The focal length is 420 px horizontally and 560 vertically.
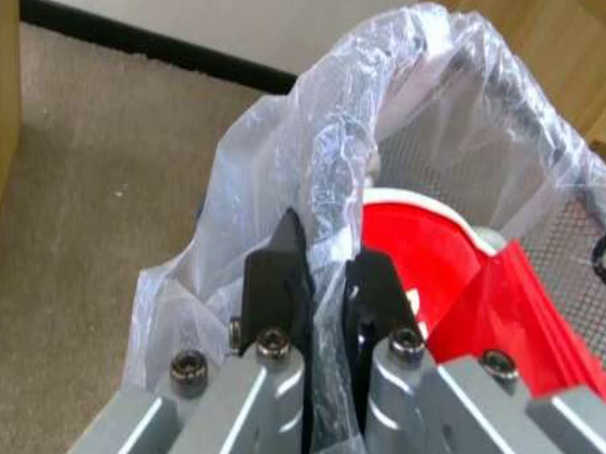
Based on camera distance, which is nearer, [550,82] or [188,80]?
[550,82]

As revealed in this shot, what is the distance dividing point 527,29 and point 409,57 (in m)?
0.495

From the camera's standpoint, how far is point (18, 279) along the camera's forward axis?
53.4 centimetres

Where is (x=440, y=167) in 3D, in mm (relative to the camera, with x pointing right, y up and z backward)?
(68, 22, -218)

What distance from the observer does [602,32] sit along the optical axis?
0.476 m

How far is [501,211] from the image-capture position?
227 millimetres

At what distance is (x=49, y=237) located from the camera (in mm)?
587

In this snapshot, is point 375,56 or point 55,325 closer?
point 375,56

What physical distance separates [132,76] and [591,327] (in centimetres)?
87.1

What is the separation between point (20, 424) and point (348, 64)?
49.3 centimetres

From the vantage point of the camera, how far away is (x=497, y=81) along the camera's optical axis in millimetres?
188

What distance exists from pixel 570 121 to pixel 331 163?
48.1cm

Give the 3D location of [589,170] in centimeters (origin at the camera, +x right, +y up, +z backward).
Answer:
(13.4, 2.0, -20.9)

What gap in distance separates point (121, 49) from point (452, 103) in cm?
88.9

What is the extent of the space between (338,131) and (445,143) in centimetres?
10.3

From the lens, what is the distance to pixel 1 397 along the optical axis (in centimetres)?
44.9

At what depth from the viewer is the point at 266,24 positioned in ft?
3.158

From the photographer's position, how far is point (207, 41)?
95.3 cm

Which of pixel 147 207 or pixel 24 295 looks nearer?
pixel 24 295

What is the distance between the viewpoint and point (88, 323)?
540mm

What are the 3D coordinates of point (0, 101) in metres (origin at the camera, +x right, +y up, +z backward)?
(-0.407, 0.127, -0.546)

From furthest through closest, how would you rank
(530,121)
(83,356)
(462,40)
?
(83,356) > (530,121) > (462,40)

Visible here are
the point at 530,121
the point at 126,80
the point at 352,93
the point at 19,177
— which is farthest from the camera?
the point at 126,80
